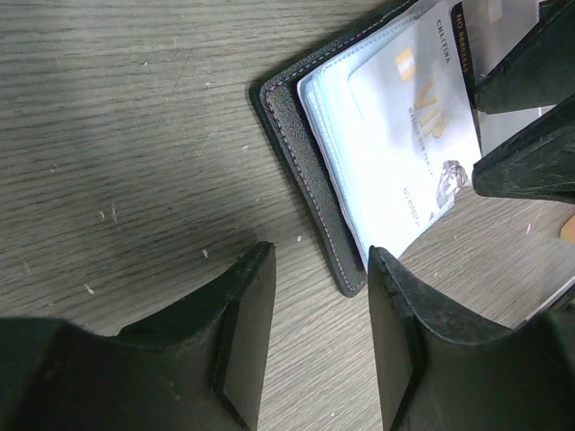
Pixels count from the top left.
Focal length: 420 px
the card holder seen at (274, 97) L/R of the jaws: Left
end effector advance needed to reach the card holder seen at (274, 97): 3.0 centimetres
